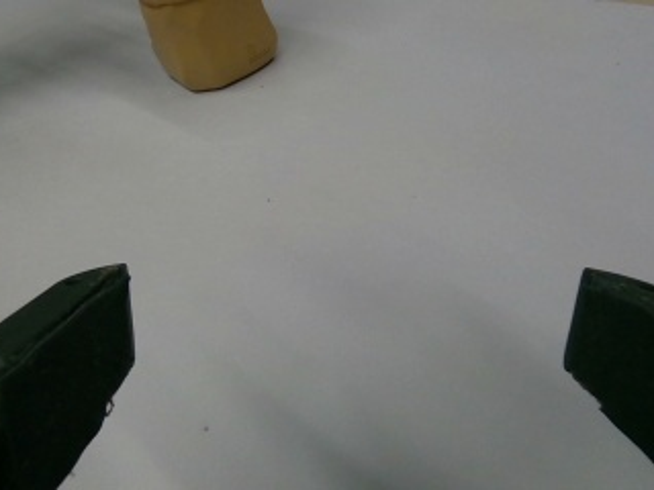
[request] Is the spot at <603, 43> farther from the camera than the spot at <113, 78>, or is it the other way around? Tell me briefly.
[reply] It's the spot at <113, 78>.
[request] How far back from the lens is the cup at <209, 35>? Tell me briefly.
[reply] That's 270 mm.
[request] If I'm looking through this camera, how far away is the spot at <119, 58>? Tell me briefly.
[reply] Roughly 348 mm from the viewpoint.
